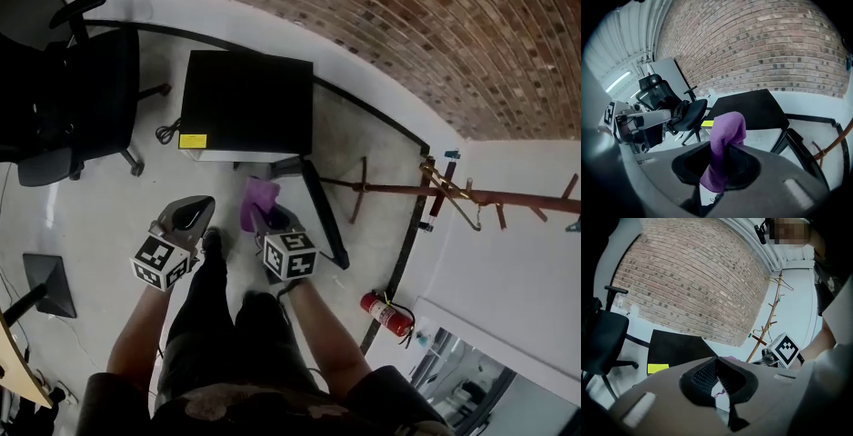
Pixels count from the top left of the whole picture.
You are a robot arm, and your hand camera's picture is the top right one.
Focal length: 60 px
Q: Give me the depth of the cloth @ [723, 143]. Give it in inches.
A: 3 in.
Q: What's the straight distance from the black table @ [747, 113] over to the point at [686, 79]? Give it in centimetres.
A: roughly 148 cm
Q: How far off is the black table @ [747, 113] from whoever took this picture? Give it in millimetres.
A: About 303 mm from the camera.
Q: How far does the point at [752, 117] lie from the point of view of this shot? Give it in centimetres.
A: 27 cm or so.
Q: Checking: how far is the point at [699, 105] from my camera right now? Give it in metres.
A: That's 0.74 m.
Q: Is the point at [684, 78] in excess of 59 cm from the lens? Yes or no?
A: yes
